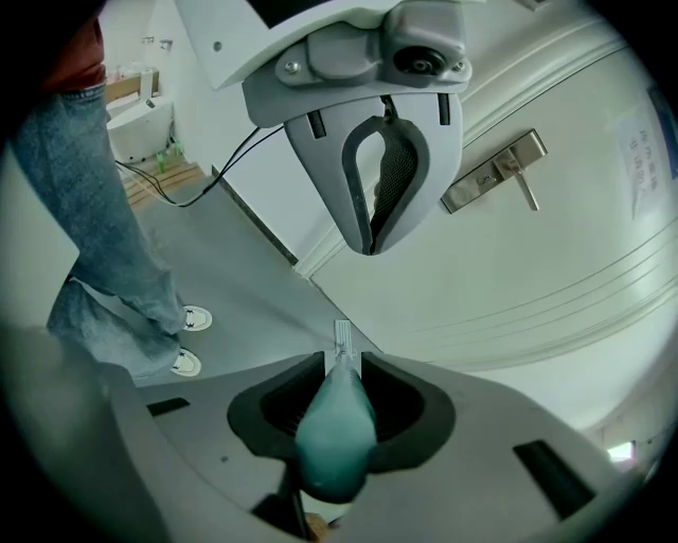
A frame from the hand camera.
### which one is more distant the spot at pixel x=464, y=211 or the spot at pixel x=203, y=297
Looking at the spot at pixel x=464, y=211 and the spot at pixel x=203, y=297, the one further back is the spot at pixel x=203, y=297.

### Say which is more distant from the camera: the spot at pixel x=306, y=137 or the spot at pixel x=334, y=311.
Depth comparison of the spot at pixel x=306, y=137 and the spot at pixel x=334, y=311: the farther is the spot at pixel x=334, y=311.

### the camera and the spot at pixel x=428, y=296 less than 300 millimeters apart?
no

### What's the depth to the spot at pixel x=307, y=316?
Along the camera's viewing axis, the spot at pixel x=307, y=316 is 1023 millimeters out.

### What's the distance between the spot at pixel x=428, y=296 and the spot at pixel x=334, y=311?
The distance of the spot at pixel x=428, y=296 from the spot at pixel x=334, y=311 is about 674 millimeters.

### Quick sanity check: the spot at pixel x=360, y=328 more than 500 millimeters out from the camera?
yes

### Could you tell me how far apart the spot at pixel x=306, y=137 and the spot at pixel x=203, y=297 really are?
The actual distance between the spot at pixel x=306, y=137 and the spot at pixel x=203, y=297 is close to 1003 millimeters.

